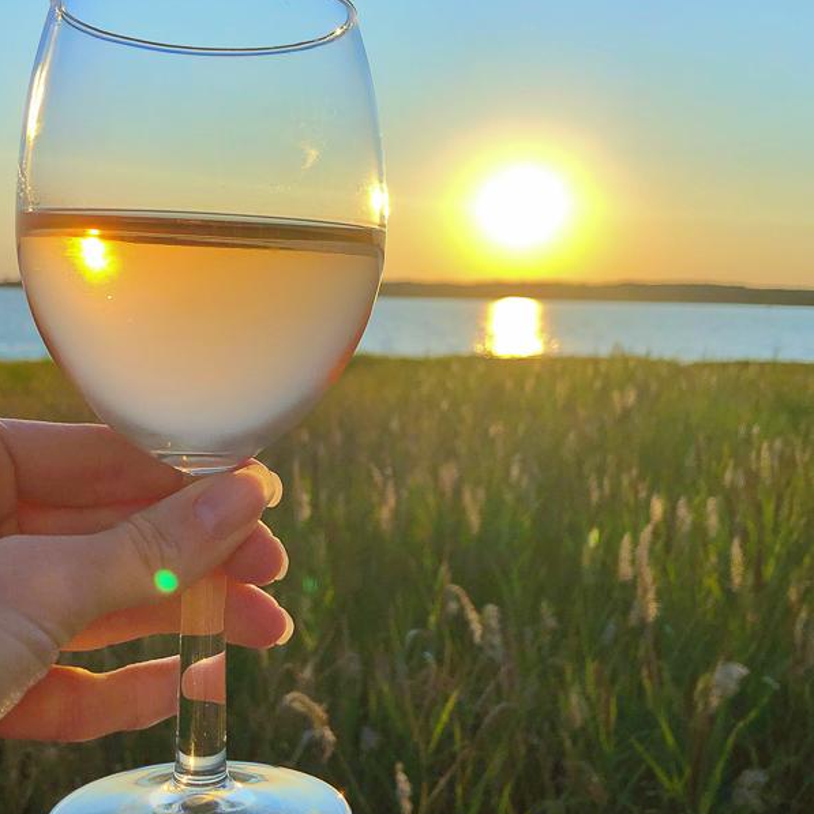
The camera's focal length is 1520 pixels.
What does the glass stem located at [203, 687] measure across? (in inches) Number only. 0.4
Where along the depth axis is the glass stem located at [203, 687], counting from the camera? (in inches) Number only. 12.8
